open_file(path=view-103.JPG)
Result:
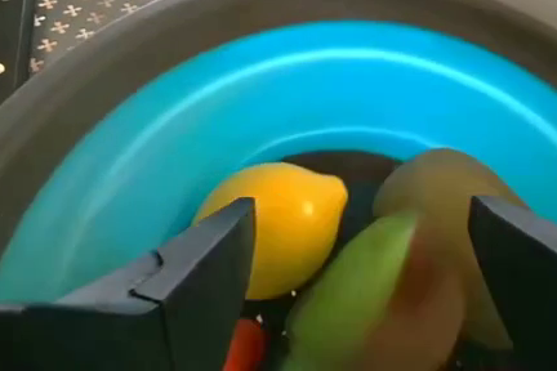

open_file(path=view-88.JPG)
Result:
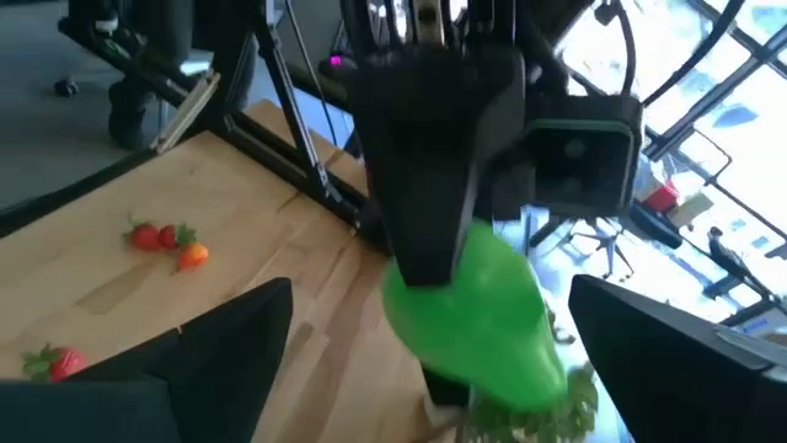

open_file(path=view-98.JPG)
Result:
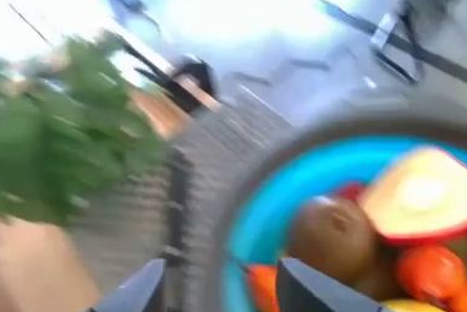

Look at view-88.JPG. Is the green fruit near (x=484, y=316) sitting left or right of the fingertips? right
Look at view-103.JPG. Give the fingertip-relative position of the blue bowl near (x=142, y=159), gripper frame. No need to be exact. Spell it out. six centimetres to the left; one centimetre up; one centimetre forward
